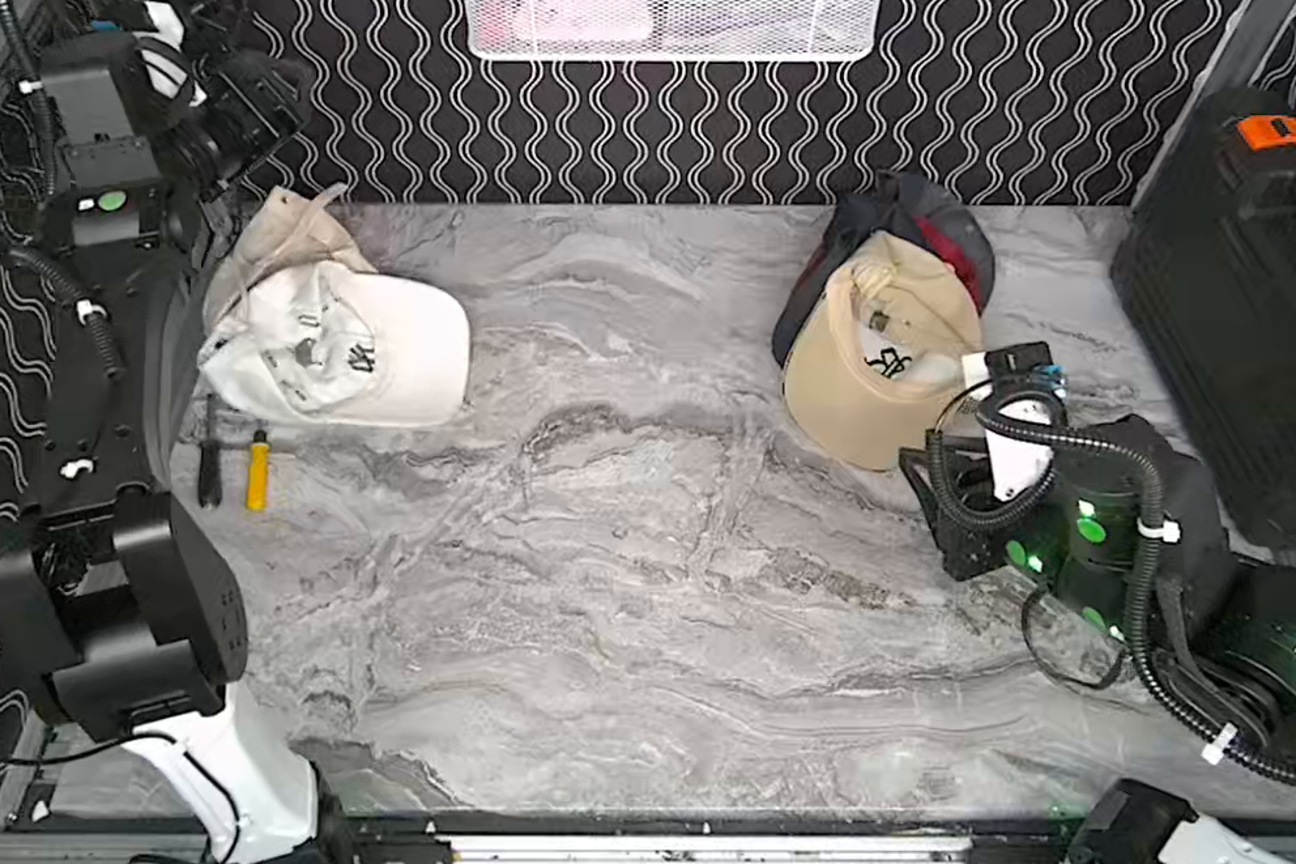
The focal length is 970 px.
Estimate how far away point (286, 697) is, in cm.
85.9
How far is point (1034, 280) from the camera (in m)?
1.17
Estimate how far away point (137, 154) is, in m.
0.62
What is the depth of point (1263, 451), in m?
0.90
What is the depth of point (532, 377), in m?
1.07
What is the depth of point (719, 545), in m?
0.95
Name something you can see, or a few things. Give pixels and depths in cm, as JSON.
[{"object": "black tool case", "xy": [1250, 273], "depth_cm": 89.1}, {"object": "pink triangle card", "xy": [563, 4], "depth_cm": 89.3}]
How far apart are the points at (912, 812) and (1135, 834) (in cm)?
19.1
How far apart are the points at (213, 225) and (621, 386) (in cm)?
58.5
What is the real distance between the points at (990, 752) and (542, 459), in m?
0.49
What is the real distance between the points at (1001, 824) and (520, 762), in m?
0.40
